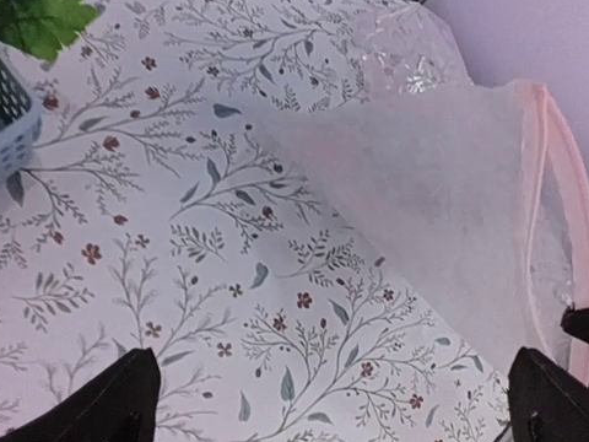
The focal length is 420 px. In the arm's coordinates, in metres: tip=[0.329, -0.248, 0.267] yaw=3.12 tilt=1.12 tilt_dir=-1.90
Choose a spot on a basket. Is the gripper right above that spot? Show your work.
Basket: at (12, 100)
Spot straight below the gripper: (158, 386)
Offset right in the image ≈ -0.170 m
Offset up in the image ≈ 0.176 m
Image right, in the arm's axes = (cos(yaw), sin(yaw)) = (cos(3.12), sin(3.12)) = (-1.000, 0.022)
Image up, in the arm's axes = (-sin(yaw), cos(yaw)) = (-0.022, -1.000)
Move = offset right × image right + offset up × image up = -0.170 × (-1.000, 0.022) + 0.176 × (-0.022, -1.000) = (0.166, -0.180) m
Target = tip + move = (0.329, -0.248) + (0.166, -0.180) = (0.495, -0.428) m
Length of the move = √(0.166² + (-0.180)²) = 0.245 m
Lined up (within 0.02 m)? 0.245 ≥ 0.02, so no
